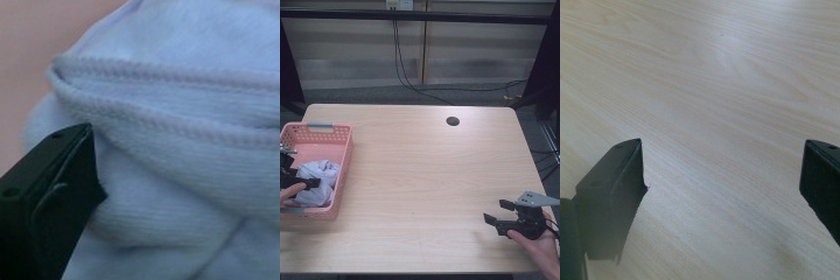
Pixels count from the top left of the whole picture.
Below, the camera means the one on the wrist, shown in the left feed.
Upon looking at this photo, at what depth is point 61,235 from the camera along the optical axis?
82 mm

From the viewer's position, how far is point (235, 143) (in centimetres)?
9.2

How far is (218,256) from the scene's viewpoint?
0.387ft

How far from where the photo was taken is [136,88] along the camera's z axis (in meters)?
0.101

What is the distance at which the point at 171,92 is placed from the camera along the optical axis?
0.319ft

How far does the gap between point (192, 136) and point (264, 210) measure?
30mm

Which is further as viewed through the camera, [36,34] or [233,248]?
[36,34]

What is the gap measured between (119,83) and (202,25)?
0.132 ft

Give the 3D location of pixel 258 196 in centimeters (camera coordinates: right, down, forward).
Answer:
(3.3, 1.6, 9.5)

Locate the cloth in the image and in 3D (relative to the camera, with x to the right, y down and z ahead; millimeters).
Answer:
[231,88], at (24, -14, 91)

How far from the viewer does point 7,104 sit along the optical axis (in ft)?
0.655

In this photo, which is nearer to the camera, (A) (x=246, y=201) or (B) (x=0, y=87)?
(A) (x=246, y=201)

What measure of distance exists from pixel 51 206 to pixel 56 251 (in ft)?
0.034

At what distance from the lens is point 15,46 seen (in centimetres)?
20.9

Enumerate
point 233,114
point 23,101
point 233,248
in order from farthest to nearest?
point 23,101 > point 233,248 > point 233,114

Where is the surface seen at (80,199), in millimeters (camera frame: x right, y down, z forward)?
(-14, 15, 92)

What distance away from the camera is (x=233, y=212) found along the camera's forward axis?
4.06 inches
